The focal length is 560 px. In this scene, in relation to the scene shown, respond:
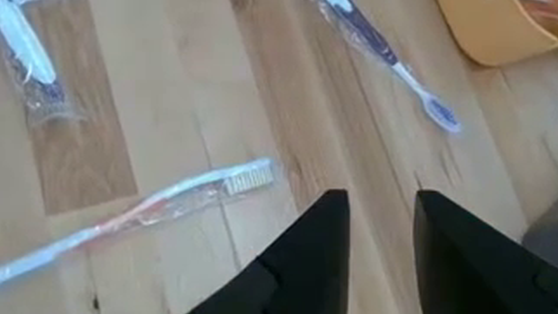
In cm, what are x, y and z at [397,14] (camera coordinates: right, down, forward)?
(9.2, -11.0, 42.1)

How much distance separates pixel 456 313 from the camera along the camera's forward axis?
8.0 centimetres

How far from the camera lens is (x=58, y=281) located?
29.2 centimetres

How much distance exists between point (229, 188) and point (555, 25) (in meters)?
0.292

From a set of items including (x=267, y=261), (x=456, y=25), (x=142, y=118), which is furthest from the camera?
(x=456, y=25)

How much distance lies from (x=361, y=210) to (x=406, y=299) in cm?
6.2

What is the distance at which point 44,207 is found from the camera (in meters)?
0.299

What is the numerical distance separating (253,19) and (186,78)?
66 mm

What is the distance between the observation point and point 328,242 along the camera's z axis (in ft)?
0.266

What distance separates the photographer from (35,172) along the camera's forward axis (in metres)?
0.302

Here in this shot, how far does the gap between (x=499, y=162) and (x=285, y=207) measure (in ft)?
0.592

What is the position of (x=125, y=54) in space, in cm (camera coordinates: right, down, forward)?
(-9.0, -6.1, 33.7)

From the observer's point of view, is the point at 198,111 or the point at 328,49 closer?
the point at 198,111

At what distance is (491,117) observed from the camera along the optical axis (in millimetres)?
425

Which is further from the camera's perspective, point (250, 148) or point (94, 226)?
point (250, 148)

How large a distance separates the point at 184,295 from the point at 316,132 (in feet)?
0.424

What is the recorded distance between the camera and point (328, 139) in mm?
368

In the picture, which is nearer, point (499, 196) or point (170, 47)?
point (170, 47)

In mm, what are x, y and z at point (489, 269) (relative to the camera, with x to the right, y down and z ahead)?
(27, 14, 71)

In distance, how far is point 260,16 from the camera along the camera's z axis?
0.377m

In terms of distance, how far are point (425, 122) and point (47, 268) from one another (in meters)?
0.258

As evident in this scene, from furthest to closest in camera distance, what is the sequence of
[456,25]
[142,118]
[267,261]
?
[456,25] > [142,118] > [267,261]

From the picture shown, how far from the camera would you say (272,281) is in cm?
7.0
